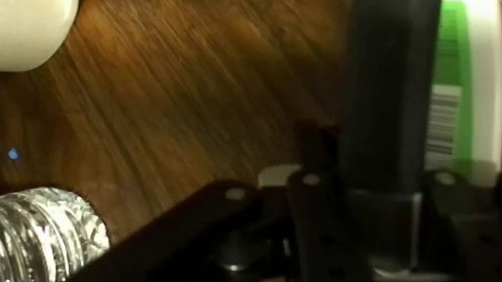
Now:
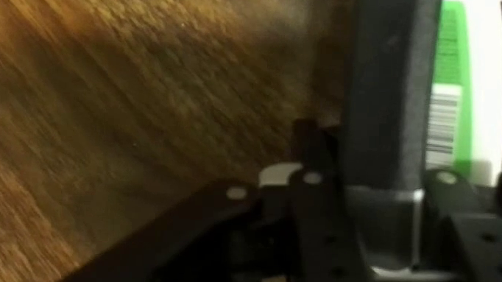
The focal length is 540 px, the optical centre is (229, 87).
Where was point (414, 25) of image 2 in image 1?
moved
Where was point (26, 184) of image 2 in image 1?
hidden
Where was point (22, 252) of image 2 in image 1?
hidden
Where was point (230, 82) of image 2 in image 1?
out of view
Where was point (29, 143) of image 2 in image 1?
hidden
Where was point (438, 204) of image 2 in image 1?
on the gripper
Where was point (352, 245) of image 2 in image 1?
on the gripper
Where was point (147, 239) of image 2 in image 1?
on the gripper
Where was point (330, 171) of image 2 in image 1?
on the gripper
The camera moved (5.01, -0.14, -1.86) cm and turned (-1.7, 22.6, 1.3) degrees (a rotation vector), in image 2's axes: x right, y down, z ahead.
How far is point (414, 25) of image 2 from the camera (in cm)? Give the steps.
Match in image 1: it moved, so can't triangulate
Depth ≈ 11.8 cm
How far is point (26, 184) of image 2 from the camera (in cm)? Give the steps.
Match in image 1: hidden, so can't triangulate
Depth ≈ 21.6 cm
